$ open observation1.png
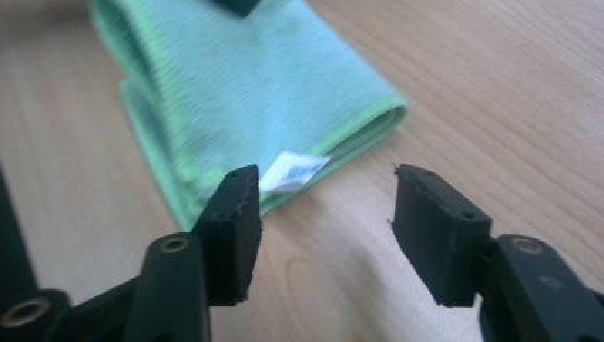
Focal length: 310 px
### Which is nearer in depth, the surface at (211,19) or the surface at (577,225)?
It's the surface at (577,225).

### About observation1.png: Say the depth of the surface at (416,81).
Looks like 18.5 centimetres.

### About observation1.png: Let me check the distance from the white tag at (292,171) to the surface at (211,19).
~10.5 centimetres

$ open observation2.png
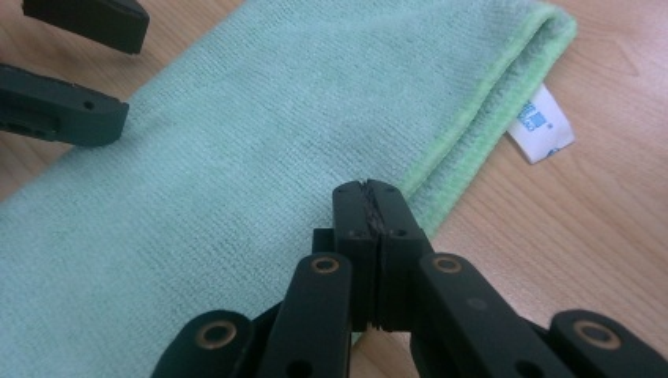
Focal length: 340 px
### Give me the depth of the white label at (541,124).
The camera is 12.9 centimetres from the white label at (541,124).

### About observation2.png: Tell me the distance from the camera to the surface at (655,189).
11.8 centimetres from the camera.

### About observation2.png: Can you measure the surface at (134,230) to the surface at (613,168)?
It comes to 16.4 centimetres.

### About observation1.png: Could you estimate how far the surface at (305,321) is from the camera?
12.9 centimetres.

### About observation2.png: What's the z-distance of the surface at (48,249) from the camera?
Close to 12.2 centimetres.

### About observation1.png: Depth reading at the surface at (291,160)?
Looks like 11.9 centimetres.

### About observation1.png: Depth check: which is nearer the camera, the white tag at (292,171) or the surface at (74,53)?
the white tag at (292,171)

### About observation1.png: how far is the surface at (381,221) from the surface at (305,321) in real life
Approximately 5.6 centimetres.

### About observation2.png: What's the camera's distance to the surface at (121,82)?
Close to 15.4 centimetres.

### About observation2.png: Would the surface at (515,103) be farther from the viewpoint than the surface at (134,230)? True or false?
true

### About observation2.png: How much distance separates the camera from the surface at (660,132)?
The depth is 12.6 centimetres.

